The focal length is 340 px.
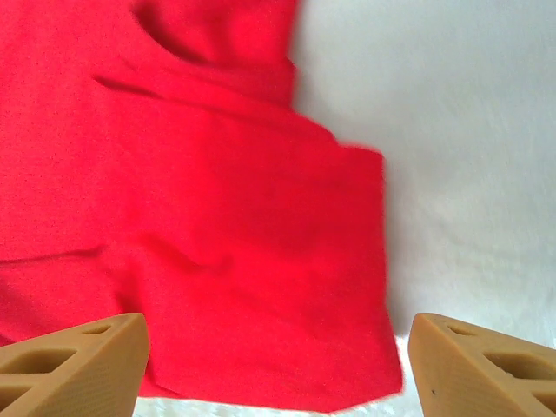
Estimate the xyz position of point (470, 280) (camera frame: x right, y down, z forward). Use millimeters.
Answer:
(80, 30, 140)

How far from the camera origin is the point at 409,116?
0.478 ft

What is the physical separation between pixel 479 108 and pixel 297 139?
0.246 feet

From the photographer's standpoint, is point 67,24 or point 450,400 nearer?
point 450,400

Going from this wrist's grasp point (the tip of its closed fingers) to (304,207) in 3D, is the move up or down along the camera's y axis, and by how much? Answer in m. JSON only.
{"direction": "up", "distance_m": 0.034}

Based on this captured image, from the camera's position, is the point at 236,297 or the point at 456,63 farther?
the point at 236,297

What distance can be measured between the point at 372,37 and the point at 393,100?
0.03 m

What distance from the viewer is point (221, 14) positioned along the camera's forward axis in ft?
0.55

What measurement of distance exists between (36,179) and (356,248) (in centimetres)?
23.1

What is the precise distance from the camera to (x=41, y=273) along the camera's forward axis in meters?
0.24

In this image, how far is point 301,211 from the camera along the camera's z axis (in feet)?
0.51

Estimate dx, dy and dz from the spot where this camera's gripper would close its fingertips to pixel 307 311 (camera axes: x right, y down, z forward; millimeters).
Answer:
(13, 13, 60)

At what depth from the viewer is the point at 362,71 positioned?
0.15 meters

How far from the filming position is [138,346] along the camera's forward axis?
0.09m

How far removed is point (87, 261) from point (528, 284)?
0.787ft

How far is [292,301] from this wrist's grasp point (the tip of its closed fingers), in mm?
63

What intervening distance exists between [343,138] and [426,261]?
66mm

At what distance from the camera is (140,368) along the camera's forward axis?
0.09 metres

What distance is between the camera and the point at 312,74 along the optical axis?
16.2 cm

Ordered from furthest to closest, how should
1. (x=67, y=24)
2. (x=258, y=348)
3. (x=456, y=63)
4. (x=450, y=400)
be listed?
1. (x=67, y=24)
2. (x=258, y=348)
3. (x=456, y=63)
4. (x=450, y=400)

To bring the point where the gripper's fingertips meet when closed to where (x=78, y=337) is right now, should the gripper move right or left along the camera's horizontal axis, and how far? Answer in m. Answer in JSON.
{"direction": "left", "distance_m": 0.045}

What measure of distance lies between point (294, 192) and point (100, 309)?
147 millimetres

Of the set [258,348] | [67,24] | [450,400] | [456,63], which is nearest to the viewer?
[450,400]

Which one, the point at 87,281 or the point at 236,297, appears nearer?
the point at 236,297

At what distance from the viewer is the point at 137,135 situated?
18.2 cm

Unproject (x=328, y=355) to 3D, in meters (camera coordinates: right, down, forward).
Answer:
(0.023, 0.065, 0.149)

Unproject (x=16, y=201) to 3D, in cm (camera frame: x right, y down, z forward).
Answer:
(-19.3, -0.4, 25.3)
